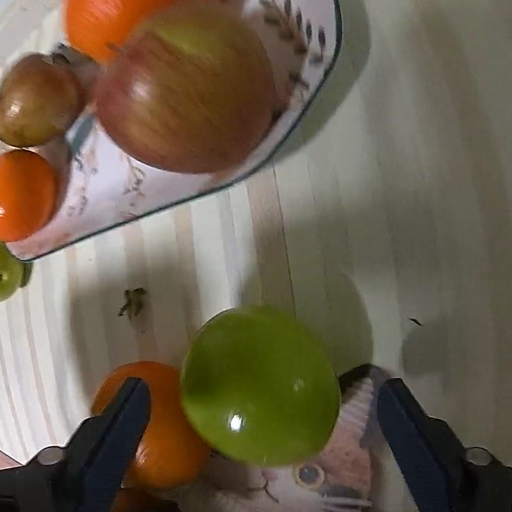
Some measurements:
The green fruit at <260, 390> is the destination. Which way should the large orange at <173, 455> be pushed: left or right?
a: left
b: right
b
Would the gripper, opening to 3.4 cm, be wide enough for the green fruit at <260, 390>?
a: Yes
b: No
b
